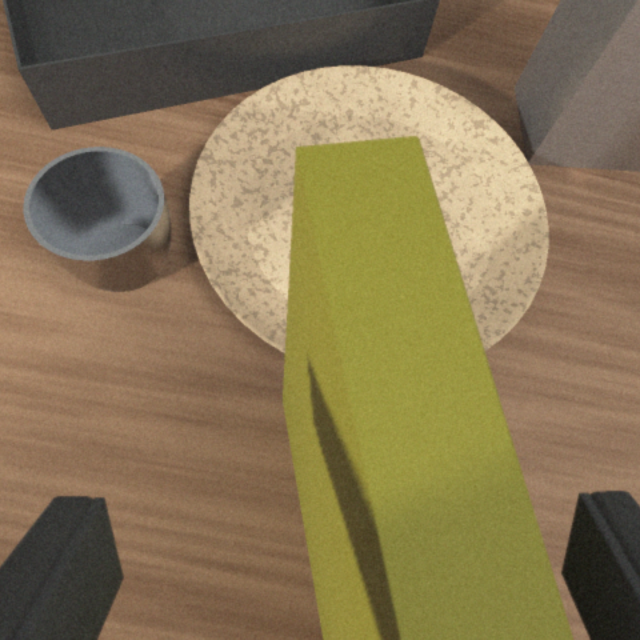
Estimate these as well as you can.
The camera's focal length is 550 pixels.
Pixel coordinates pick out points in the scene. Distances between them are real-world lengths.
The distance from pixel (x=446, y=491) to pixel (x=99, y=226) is 0.27 m.
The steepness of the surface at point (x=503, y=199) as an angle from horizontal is 23°.
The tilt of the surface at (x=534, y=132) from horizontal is 90°.
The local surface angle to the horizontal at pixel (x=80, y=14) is 0°.
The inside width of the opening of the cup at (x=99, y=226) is 0.06 m.
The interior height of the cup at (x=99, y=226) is 0.05 m.
